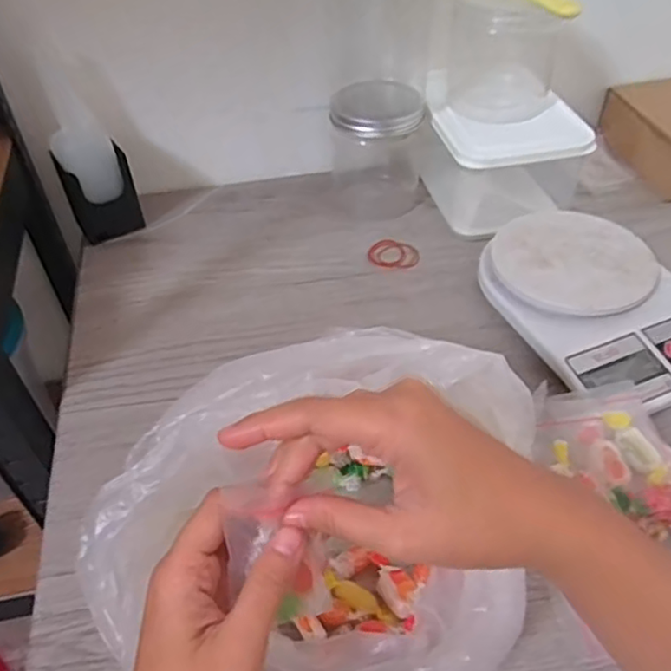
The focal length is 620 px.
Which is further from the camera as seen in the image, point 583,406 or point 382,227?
point 382,227

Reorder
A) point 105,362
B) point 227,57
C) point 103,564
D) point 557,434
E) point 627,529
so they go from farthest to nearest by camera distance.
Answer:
1. point 227,57
2. point 105,362
3. point 557,434
4. point 103,564
5. point 627,529

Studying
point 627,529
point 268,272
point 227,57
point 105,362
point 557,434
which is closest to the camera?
point 627,529

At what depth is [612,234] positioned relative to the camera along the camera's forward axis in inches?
22.02

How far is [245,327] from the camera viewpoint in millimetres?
532

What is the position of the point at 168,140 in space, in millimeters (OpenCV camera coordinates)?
(-179, -207, 677)

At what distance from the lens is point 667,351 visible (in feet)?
1.566

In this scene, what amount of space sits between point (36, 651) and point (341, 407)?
0.258 m

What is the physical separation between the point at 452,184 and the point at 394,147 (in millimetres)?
78

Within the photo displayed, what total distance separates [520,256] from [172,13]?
0.406 meters

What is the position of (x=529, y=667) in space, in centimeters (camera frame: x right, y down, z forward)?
(10.5, 18.1, 32.9)

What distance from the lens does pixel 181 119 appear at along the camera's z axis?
67.2 centimetres

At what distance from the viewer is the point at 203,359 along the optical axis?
0.504 meters

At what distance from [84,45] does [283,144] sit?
0.214 m

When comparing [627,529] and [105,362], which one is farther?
[105,362]

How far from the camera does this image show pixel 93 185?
61.1cm

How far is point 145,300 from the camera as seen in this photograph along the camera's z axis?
56.2 centimetres

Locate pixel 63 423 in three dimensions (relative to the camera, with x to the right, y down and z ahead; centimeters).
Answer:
(-20.6, 6.7, 46.6)

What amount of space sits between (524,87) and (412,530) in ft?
1.705

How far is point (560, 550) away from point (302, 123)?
0.569 m

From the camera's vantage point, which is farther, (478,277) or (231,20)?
(231,20)

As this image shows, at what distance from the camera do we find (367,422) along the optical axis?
0.737ft

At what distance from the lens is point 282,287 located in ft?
1.869
